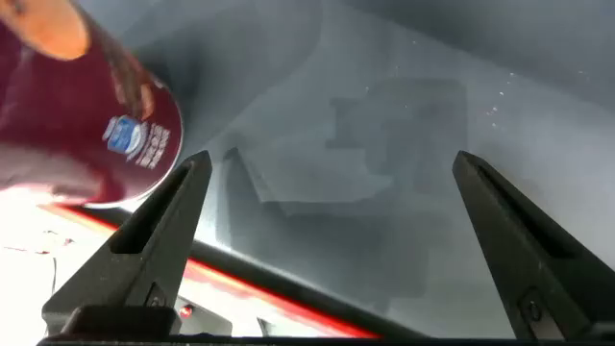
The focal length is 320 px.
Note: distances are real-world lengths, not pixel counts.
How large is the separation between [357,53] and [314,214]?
0.273 feet

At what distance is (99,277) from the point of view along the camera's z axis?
0.229ft

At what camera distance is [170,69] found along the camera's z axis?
0.151m

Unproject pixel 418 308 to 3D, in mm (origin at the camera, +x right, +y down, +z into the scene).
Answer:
(49, 60, 141)

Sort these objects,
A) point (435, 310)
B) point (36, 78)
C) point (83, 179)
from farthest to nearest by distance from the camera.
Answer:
point (435, 310) → point (83, 179) → point (36, 78)

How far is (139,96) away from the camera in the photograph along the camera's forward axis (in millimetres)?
109

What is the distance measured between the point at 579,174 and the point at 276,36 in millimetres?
165

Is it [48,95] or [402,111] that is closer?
[48,95]

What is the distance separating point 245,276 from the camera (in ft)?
0.458

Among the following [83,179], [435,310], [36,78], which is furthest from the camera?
[435,310]

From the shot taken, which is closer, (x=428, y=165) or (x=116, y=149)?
(x=116, y=149)

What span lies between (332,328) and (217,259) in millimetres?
59

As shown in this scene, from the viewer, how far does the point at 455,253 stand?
146mm

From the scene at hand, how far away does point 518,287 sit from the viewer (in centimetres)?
8.6

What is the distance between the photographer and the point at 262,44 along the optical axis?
0.512 feet

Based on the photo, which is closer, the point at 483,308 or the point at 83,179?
the point at 83,179

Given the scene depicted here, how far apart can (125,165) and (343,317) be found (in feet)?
0.352

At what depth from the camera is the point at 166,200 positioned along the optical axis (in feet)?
0.317

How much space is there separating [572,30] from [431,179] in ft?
0.374

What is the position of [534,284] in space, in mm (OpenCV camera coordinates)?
(56, 27, 78)

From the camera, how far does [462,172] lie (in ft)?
0.393

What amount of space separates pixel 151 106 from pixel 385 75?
0.108 m

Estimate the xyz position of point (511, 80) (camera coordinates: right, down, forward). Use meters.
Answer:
(0.104, -0.048, 0.162)
